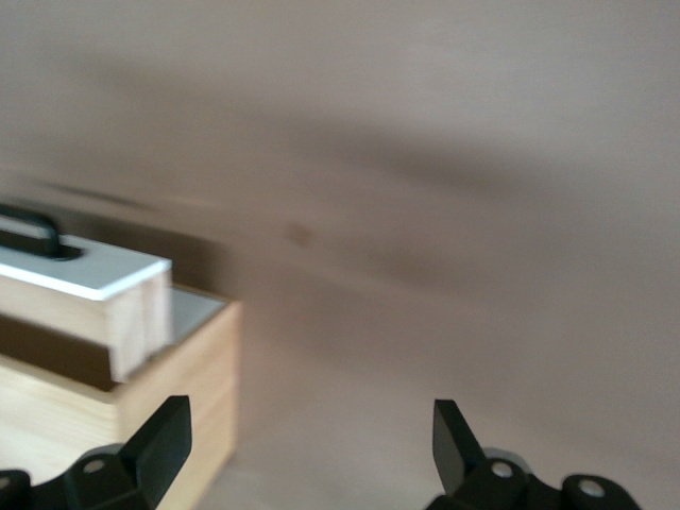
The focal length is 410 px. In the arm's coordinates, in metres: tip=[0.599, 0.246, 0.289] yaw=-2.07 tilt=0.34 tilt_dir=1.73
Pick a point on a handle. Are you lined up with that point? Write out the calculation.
Handle: pixel (48, 247)
Where the gripper would land: (404, 228)
Gap right in the picture ≈ -0.310 m
Gap up in the picture ≈ 0.001 m
Picture right, in the arm's axes = (cos(yaw), sin(yaw)) = (cos(-2.07), sin(-2.07)) = (-0.479, -0.878)
Picture up, in the arm's axes = (-sin(yaw), cos(yaw)) = (0.878, -0.479)
Move = gap right × picture right + gap up × picture up = -0.310 × (-0.479, -0.878) + 0.001 × (0.878, -0.479) = (0.149, 0.272) m
Goal = tip + move = (0.599, 0.246) + (0.149, 0.272) = (0.748, 0.518) m
Distance to move = √(0.149² + 0.272²) = 0.310 m
Lined up (within 0.02 m)? 0.310 ≥ 0.02, so no
